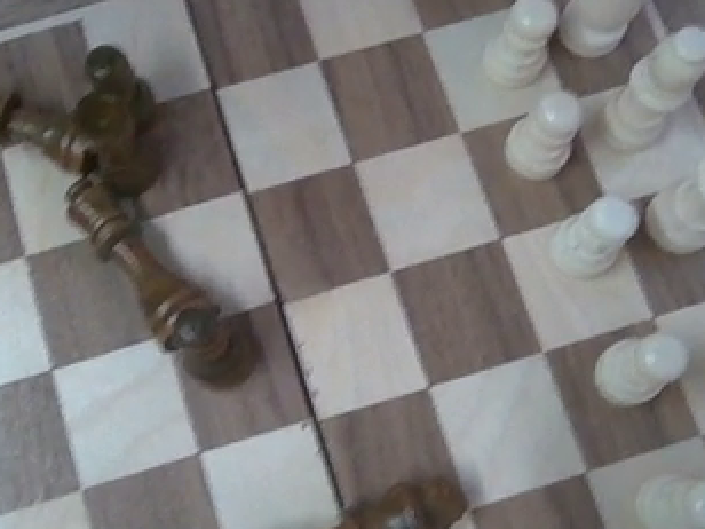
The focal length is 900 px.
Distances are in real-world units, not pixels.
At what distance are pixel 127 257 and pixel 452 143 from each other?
0.089 meters

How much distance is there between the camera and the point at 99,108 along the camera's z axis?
20.5cm

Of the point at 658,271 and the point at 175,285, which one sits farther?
the point at 658,271

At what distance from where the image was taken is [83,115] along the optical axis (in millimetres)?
204

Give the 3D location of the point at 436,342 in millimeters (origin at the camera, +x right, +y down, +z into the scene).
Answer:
(20, 19, 224)

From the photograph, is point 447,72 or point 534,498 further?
point 447,72

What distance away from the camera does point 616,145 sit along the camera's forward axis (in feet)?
0.784

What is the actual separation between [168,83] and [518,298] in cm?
10.8

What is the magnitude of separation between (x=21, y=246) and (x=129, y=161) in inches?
1.45

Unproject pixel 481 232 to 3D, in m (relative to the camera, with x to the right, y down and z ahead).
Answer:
(0.033, -0.008, 0.232)

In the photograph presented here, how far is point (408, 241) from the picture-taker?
23.1 centimetres

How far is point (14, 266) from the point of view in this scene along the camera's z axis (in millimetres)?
225

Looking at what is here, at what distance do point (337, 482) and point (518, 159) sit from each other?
0.093 metres

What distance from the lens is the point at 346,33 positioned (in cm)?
24.7

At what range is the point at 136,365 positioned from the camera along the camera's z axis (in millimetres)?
219

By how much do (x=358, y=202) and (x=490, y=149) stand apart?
0.124 ft

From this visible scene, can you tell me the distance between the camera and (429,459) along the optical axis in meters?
0.216

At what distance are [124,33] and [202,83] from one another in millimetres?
26

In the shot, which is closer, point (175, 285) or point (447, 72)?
point (175, 285)

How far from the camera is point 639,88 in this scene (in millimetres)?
219

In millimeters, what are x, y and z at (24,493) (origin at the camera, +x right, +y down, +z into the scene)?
(-80, 55, 210)
